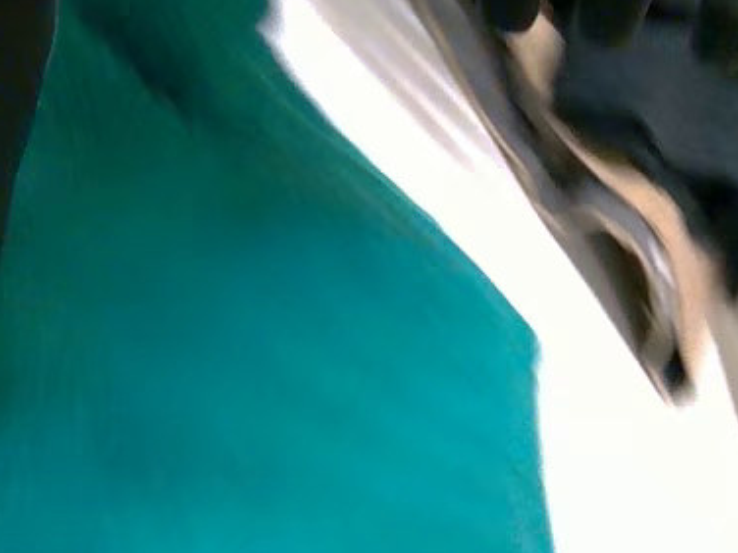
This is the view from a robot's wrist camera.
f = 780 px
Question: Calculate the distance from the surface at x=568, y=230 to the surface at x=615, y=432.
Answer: 0.11 metres

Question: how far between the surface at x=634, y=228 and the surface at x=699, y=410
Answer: 0.22 metres

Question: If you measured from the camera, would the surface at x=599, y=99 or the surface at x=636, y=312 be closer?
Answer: The surface at x=599, y=99

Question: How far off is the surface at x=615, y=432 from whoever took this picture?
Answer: 0.38 metres

